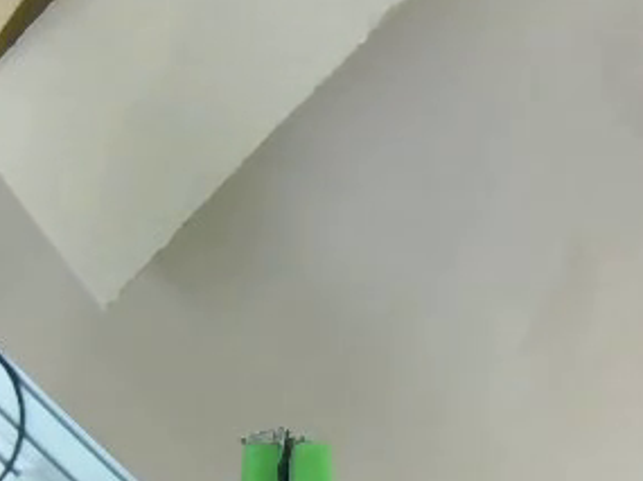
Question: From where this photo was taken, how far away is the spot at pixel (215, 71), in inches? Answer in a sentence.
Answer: Seen from the camera, the spot at pixel (215, 71) lies at a depth of 11.3 inches.

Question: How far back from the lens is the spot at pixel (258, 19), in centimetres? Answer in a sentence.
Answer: From where the picture was taken, the spot at pixel (258, 19) is about 28.7 centimetres away.

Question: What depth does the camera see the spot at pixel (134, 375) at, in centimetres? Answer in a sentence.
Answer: From where the picture was taken, the spot at pixel (134, 375) is about 44.5 centimetres away.

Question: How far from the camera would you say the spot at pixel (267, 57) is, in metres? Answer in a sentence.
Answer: The camera sees the spot at pixel (267, 57) at a depth of 0.283 metres.

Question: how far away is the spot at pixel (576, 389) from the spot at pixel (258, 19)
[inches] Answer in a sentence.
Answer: The estimated distance from the spot at pixel (576, 389) to the spot at pixel (258, 19) is 12.0 inches.

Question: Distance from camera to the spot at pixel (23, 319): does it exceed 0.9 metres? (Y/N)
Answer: N

